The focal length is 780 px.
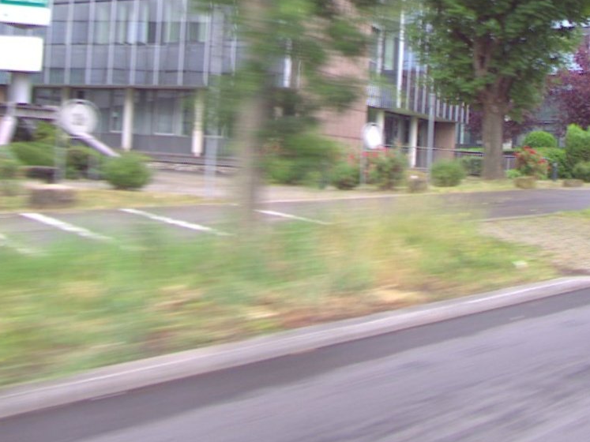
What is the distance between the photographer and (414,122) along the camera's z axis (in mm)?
42804

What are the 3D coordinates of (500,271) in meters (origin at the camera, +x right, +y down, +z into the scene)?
(2.16, 0.51, 8.49)

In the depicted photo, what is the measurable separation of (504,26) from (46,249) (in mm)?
21531

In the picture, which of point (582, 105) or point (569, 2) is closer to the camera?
point (569, 2)

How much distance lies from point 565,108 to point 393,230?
43894mm

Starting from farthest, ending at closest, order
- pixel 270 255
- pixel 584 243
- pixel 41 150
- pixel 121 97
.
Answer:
pixel 121 97 → pixel 41 150 → pixel 584 243 → pixel 270 255

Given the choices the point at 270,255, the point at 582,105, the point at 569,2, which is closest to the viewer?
the point at 270,255

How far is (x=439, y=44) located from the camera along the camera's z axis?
25.0 meters

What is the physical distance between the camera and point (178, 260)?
6759 mm

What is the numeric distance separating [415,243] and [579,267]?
2214 mm

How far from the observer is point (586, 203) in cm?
1668

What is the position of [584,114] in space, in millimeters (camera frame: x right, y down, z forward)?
(17037, -6111, 46667)

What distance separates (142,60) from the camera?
3233 cm

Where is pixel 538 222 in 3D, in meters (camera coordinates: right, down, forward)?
(4.02, 0.00, 13.27)

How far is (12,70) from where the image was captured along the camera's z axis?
74.5 ft

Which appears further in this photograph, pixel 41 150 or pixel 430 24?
pixel 430 24

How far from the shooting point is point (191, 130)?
7.90m

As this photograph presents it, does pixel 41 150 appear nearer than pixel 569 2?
Yes

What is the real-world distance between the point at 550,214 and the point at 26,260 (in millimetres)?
10809

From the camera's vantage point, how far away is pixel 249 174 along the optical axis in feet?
24.1

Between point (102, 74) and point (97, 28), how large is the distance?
2069 millimetres

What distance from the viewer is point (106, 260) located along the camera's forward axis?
5989 millimetres

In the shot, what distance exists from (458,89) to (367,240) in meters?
19.1
